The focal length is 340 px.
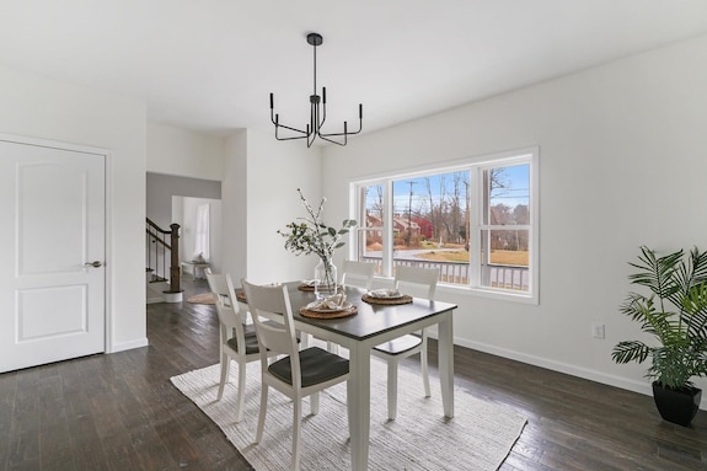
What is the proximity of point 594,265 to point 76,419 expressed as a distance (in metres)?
4.08

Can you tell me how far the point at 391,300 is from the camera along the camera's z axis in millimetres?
2381

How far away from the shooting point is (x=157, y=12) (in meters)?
2.29

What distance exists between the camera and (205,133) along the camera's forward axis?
490 centimetres

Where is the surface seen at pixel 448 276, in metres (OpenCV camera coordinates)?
(1.14, 0.49, 4.05)

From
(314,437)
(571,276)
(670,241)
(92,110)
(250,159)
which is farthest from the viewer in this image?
(250,159)

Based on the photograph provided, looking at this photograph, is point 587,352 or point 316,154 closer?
point 587,352

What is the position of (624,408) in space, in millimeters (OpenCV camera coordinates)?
(1945, 1246, 2355)

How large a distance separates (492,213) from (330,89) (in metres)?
2.11

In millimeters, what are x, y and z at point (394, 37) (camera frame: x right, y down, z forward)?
(296, -1423, 2473)

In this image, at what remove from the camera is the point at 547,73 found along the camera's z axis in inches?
116

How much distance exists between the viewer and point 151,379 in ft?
9.70

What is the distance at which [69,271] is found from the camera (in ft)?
11.1

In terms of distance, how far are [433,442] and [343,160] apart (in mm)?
3954

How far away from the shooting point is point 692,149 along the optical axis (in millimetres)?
2401

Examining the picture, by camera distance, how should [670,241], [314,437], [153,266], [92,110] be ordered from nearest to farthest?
1. [314,437]
2. [670,241]
3. [92,110]
4. [153,266]

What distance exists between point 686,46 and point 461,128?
5.91 ft

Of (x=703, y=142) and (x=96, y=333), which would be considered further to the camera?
(x=96, y=333)

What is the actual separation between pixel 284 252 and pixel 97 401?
2736 mm

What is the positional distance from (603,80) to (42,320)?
5.41 meters

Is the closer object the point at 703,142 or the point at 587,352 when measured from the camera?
the point at 703,142

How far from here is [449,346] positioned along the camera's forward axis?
7.42 feet

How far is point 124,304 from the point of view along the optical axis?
3696mm
